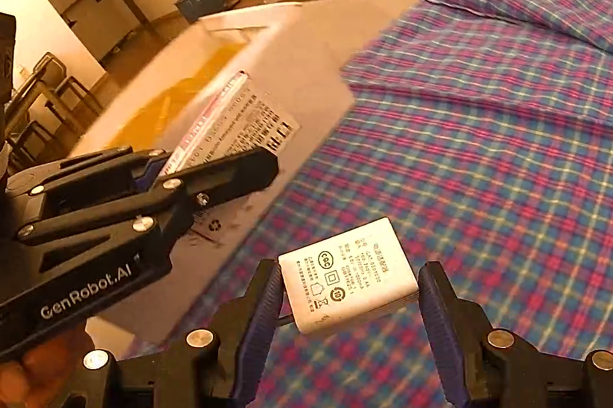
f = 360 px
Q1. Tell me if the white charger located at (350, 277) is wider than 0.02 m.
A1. yes

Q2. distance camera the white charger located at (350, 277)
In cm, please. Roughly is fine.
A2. 12 cm

